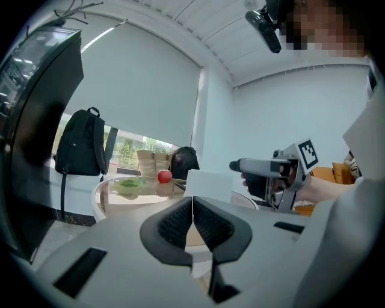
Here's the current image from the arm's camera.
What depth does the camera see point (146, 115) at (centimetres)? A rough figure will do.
88 cm
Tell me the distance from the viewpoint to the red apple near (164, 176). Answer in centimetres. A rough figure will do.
45 cm
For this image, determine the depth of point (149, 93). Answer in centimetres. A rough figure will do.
89 cm
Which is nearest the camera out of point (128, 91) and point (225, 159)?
point (128, 91)
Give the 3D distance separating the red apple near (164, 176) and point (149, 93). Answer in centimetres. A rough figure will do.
97 cm
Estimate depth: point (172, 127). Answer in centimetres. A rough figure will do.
109 cm
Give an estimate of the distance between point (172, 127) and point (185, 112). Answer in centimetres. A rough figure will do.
32 cm
